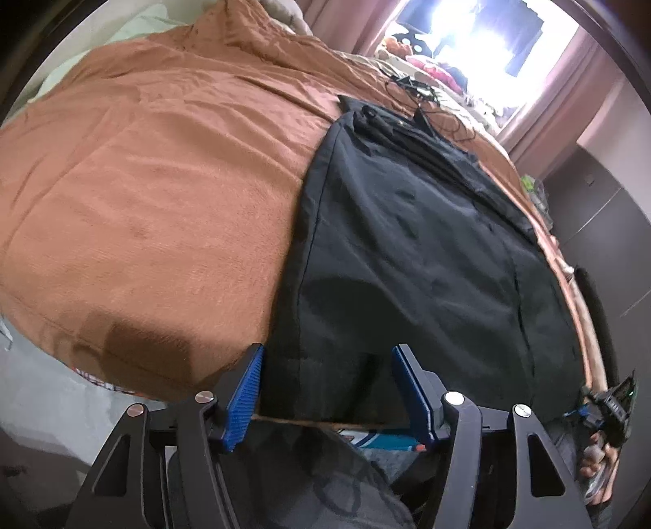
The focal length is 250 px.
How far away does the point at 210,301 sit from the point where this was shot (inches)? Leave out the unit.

4.4

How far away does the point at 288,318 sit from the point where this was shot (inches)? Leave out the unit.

4.5

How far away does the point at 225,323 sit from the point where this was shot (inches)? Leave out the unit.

4.4

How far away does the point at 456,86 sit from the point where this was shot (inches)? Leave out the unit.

46.9

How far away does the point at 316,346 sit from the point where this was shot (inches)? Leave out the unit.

4.3

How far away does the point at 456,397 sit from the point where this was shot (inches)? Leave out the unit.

2.8

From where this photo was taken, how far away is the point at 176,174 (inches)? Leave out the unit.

5.8

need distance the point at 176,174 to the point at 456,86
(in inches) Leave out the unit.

78.0

